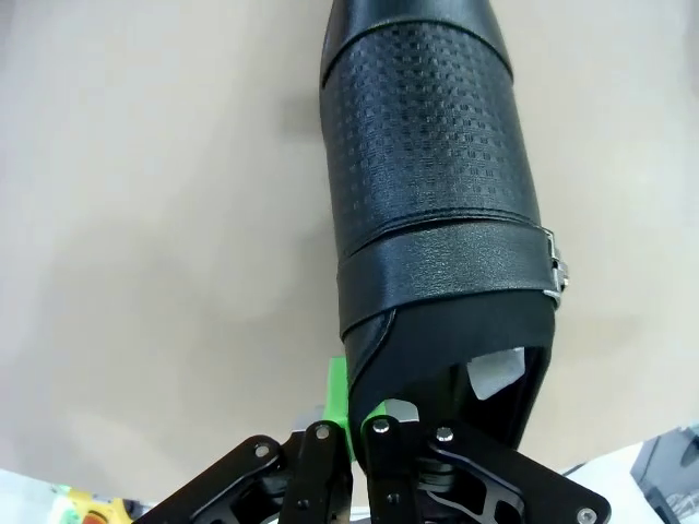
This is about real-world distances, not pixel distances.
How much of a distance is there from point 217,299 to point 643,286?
0.272 meters

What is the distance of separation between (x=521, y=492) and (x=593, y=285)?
0.184m

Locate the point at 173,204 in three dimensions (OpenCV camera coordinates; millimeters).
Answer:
(-85, -31, 176)

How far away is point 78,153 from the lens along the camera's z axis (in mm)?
161

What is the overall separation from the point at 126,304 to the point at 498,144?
0.631ft

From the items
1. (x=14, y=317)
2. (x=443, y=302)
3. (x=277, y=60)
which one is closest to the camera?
(x=443, y=302)

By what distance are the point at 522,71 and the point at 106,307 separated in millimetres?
253

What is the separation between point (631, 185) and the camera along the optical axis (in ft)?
0.648

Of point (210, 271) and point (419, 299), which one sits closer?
point (419, 299)

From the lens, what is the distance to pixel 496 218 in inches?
4.58

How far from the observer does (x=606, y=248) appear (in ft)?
0.685

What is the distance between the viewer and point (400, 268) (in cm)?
11.6

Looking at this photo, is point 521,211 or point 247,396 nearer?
point 521,211

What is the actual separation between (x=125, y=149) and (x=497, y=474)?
7.79 inches

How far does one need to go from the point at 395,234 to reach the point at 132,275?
0.143 metres

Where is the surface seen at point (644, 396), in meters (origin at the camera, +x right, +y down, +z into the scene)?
(0.250, 0.109, 0.259)

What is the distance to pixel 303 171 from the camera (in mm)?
178

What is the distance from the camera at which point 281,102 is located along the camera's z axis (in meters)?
0.167

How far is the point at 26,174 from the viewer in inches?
6.27

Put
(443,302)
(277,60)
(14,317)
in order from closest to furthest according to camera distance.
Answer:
1. (443,302)
2. (277,60)
3. (14,317)

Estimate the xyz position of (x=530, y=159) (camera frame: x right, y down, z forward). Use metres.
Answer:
(0.093, -0.056, 0.187)

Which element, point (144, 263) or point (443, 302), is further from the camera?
point (144, 263)

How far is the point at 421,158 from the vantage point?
11.9 cm
